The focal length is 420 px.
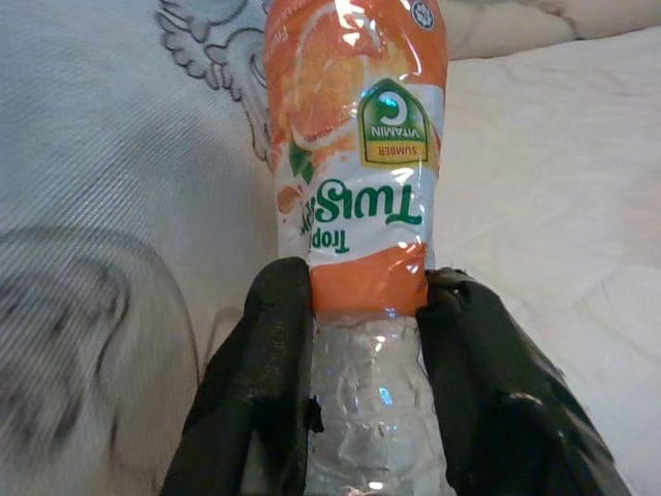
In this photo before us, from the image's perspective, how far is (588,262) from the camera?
1.390ft

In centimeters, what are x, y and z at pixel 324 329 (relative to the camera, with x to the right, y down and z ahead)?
(-0.2, 1.8, 9.4)

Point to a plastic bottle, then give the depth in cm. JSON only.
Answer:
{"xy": [356, 186], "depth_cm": 9.1}

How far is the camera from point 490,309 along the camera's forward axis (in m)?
0.076

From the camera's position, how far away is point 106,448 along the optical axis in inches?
3.81

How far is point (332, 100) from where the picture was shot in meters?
0.097

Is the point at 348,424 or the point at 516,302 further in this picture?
the point at 516,302

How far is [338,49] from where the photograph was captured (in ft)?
0.323

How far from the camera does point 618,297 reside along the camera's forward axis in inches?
15.05

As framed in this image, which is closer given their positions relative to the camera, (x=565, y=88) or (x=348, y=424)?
(x=348, y=424)

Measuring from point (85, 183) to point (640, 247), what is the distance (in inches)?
19.43

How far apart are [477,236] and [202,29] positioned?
38.2cm

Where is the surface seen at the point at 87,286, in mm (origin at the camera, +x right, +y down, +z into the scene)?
(-59, 9, 101)

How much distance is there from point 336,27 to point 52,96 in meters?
0.077

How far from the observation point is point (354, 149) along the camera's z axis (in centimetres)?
9.3

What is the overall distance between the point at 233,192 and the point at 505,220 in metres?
0.408

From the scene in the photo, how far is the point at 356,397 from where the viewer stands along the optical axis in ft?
0.307

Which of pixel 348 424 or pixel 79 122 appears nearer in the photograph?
pixel 348 424
